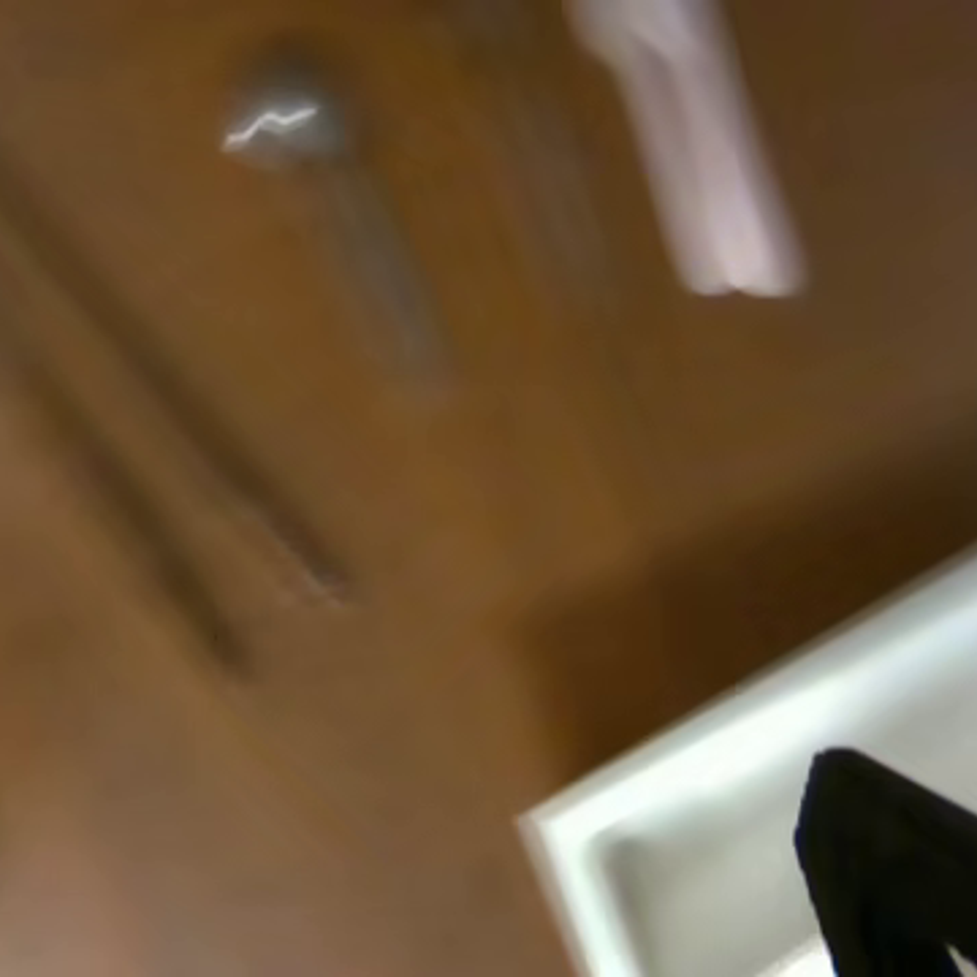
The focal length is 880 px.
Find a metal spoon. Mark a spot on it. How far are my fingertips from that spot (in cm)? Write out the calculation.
Where the fingertips would meet: pixel (382, 803), depth ≈ 9.5 cm
Metal spoon: pixel (289, 131), depth ≈ 28.8 cm
Forward = object depth - fingertip depth = 28.8 - 9.5 = 19.3 cm
Right of the fingertips ≈ -3.3 cm
Down from the fingertips ≈ -15.2 cm
Distance = sqrt(forward^2 + right^2 + down^2) = sqrt(19.3^2 + (-3.3)^2 + (-15.2)^2) = 24.8 cm
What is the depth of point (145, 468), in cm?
27.7
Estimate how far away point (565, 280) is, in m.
0.32
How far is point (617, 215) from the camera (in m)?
0.32
